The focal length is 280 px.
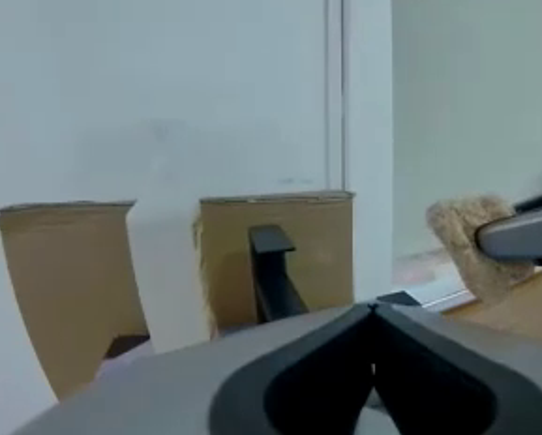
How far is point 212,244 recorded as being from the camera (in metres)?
0.465

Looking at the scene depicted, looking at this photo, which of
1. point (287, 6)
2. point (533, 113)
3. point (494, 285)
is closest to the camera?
point (494, 285)

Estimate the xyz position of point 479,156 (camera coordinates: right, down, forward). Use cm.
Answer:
(66.8, -18.6, 73.6)

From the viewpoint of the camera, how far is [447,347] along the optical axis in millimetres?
68

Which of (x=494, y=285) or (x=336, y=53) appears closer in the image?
(x=494, y=285)

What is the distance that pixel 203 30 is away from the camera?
0.419 m

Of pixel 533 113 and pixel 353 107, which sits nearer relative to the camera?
pixel 353 107

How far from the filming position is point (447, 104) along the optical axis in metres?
0.680

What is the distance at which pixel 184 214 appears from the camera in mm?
324

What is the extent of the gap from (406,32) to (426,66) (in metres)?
0.117

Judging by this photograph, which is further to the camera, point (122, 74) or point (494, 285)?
point (122, 74)

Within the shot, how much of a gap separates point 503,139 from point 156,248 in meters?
1.053

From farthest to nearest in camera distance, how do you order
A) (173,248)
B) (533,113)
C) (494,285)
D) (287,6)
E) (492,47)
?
1. (533,113)
2. (492,47)
3. (287,6)
4. (173,248)
5. (494,285)

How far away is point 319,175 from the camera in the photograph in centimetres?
49.4

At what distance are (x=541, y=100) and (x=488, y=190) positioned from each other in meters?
0.503

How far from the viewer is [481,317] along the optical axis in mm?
555

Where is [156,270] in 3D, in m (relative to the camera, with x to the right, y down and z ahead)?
(-0.124, 0.058, 0.319)

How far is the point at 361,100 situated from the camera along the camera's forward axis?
0.452m

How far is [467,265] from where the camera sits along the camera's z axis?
6.99 inches

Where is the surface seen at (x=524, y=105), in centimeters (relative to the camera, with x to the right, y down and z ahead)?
(92.6, -40.3, 71.7)

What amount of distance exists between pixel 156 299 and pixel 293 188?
27.4 cm

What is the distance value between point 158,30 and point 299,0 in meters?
0.246

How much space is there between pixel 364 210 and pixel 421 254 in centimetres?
42.1
